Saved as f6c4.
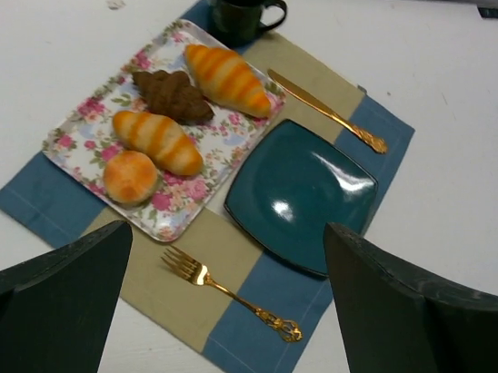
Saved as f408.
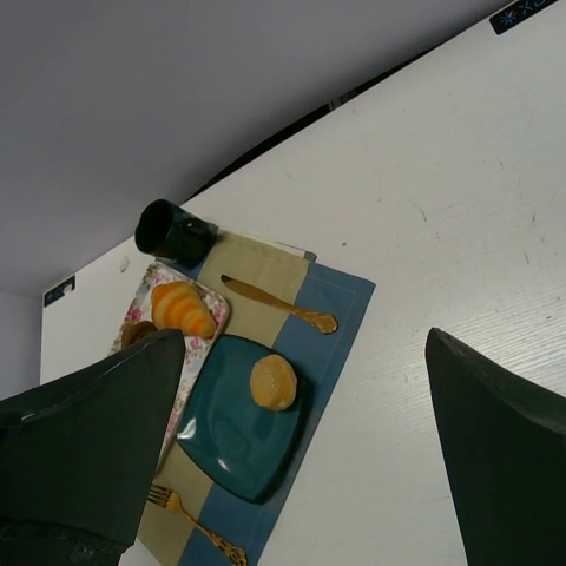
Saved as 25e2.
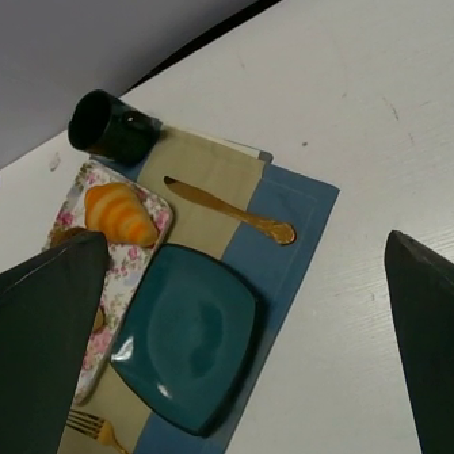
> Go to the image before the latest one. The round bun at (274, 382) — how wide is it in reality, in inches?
roughly 2.3 inches
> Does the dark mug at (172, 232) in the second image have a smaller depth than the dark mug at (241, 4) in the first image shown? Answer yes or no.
no
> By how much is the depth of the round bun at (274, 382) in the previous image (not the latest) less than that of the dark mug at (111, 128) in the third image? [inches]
5.8 inches
